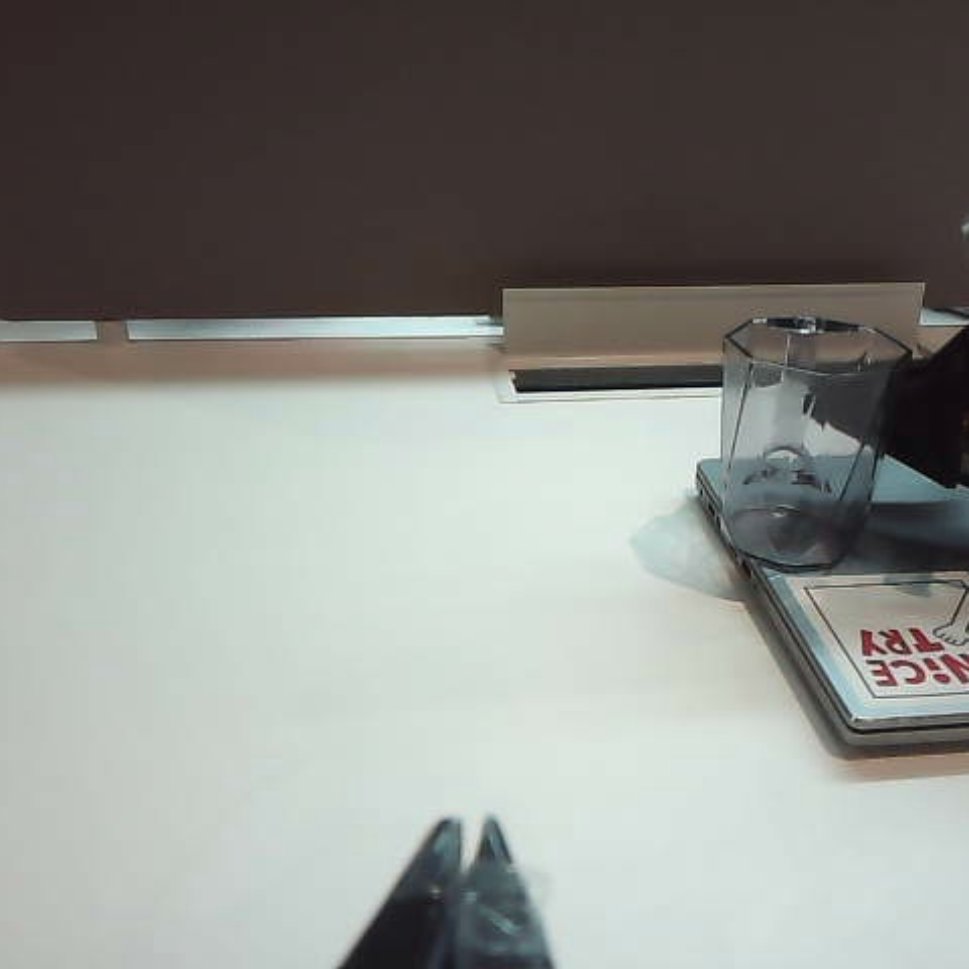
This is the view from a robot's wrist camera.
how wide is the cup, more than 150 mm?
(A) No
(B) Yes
A
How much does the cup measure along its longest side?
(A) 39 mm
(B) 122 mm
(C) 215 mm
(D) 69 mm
B
